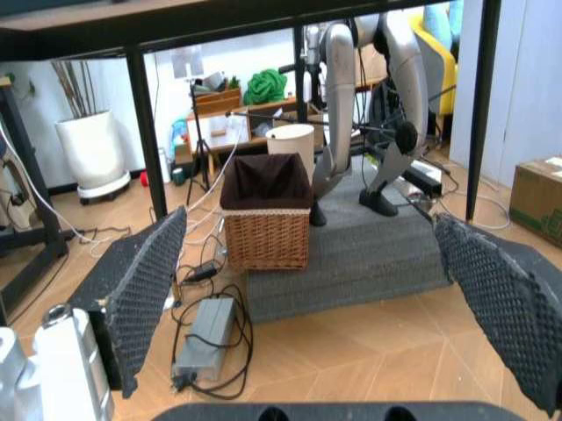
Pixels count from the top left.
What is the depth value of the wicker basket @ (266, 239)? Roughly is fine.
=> Maybe 99 cm.
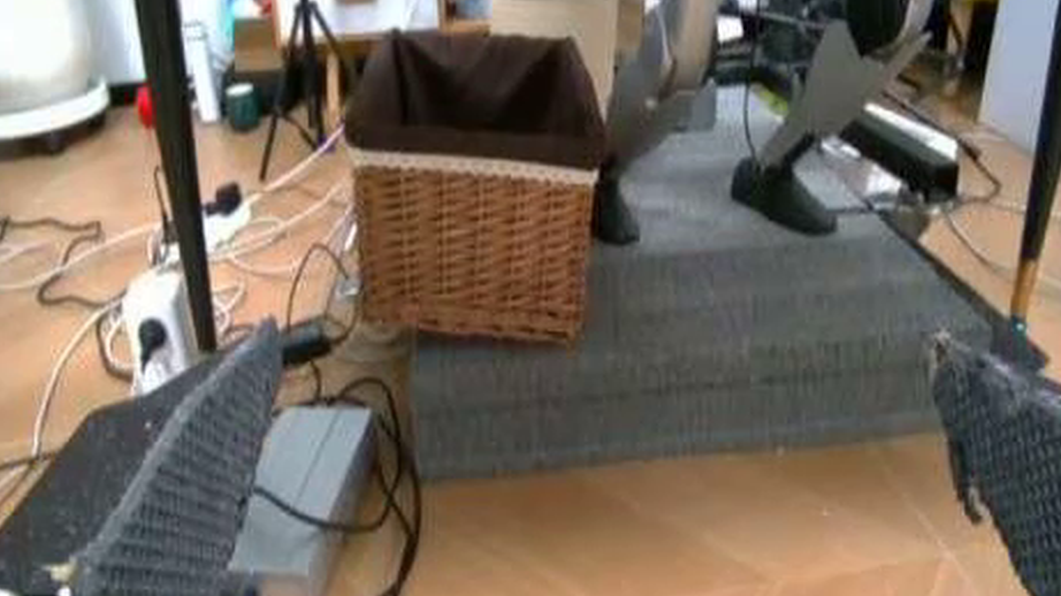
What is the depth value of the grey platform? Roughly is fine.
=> Maybe 98 cm.
